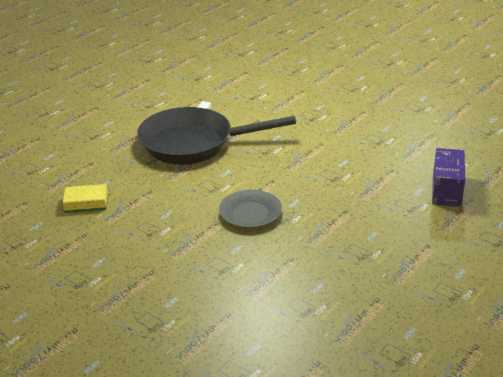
<question>Please compute the straight-line distance between the plate at (250,208) and the spot at pixel (486,138). Answer in a sentence.</question>
<answer>It comes to 0.67 m.</answer>
<question>If you measured from the camera, how much farther would the pan at (193,133) be than the box at (449,177)? Answer in a sentence.</question>
<answer>The pan at (193,133) is farther by 0.33 m.</answer>
<question>Tell me the distance between the camera and the spot at pixel (176,148). Tell me briefly.</question>
<answer>2.00 m or so.</answer>
<question>Which is the more distant of the sponge at (85,198) and the spot at pixel (159,115)? Tell me briefly.</question>
<answer>The spot at pixel (159,115), I'd say.</answer>
